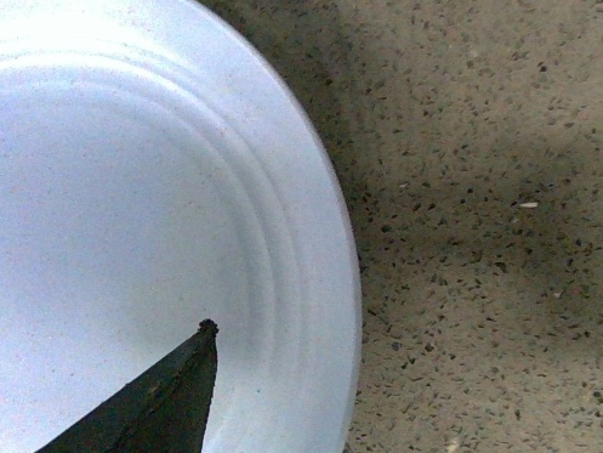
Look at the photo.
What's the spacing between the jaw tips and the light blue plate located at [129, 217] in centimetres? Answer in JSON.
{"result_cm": 10.5}
